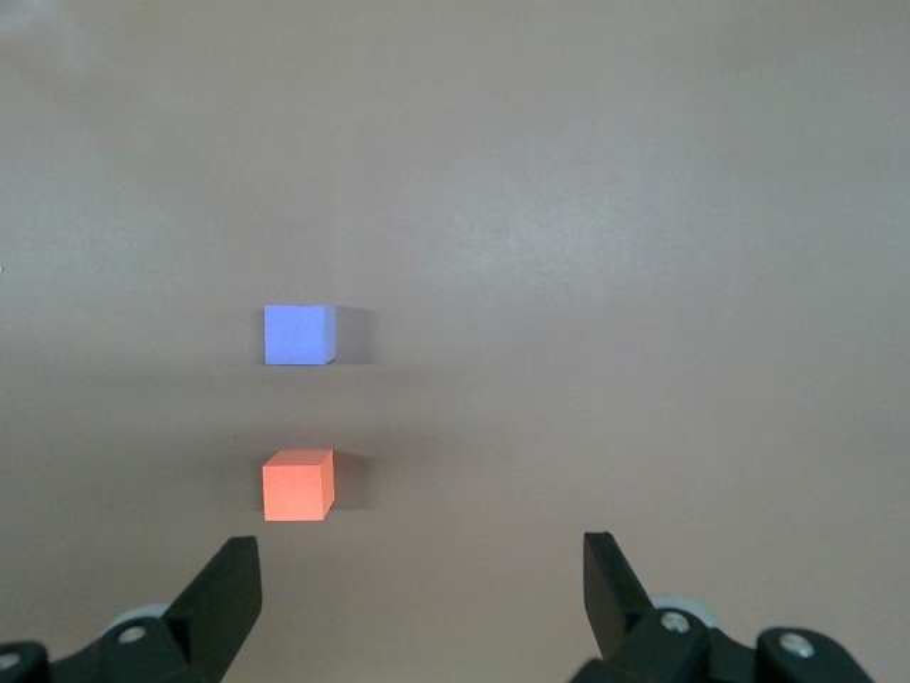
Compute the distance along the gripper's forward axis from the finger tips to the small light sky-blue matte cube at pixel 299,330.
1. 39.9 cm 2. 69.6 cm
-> 1
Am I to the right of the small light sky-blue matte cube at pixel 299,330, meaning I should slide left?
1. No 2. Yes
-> 2
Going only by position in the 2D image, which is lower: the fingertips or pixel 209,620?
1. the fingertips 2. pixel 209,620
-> 2
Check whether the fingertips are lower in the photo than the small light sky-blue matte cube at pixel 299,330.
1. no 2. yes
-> 2
